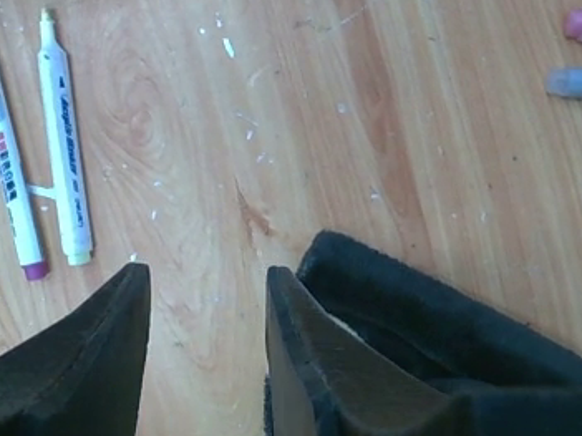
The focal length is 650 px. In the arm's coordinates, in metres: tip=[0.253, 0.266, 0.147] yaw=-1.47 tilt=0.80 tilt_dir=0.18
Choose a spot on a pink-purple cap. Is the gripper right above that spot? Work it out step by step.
Pink-purple cap: at (37, 269)
Where the gripper would land: (243, 222)
Error right in the image ≈ -0.090 m
Error up in the image ≈ -0.020 m
Image right, in the arm's axes = (cos(yaw), sin(yaw)) = (cos(-1.47), sin(-1.47)) = (0.101, -0.995)
Image up, in the arm's axes = (-sin(yaw), cos(yaw)) = (0.995, 0.101)
Move = error right × image right + error up × image up = -0.090 × (0.101, -0.995) + (-0.020) × (0.995, 0.101) = (-0.029, 0.088) m
Target = tip + move = (0.253, 0.266) + (-0.029, 0.088) = (0.224, 0.354) m
Length of the move = √((-0.029)² + 0.088²) = 0.093 m
Lined up (within 0.02 m)? 0.093 ≥ 0.02, so no
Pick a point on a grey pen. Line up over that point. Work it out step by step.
Grey pen: at (572, 82)
Where the gripper would land: (243, 222)
Error right in the image ≈ 0.132 m
Error up in the image ≈ 0.058 m
Image right, in the arm's axes = (cos(yaw), sin(yaw)) = (cos(-1.47), sin(-1.47)) = (0.101, -0.995)
Image up, in the arm's axes = (-sin(yaw), cos(yaw)) = (0.995, 0.101)
Move = error right × image right + error up × image up = 0.132 × (0.101, -0.995) + 0.058 × (0.995, 0.101) = (0.071, -0.125) m
Target = tip + move = (0.253, 0.266) + (0.071, -0.125) = (0.324, 0.141) m
Length of the move = √(0.071² + (-0.125)²) = 0.144 m
Lined up already (within 0.02 m)? 0.144 ≥ 0.02, so no
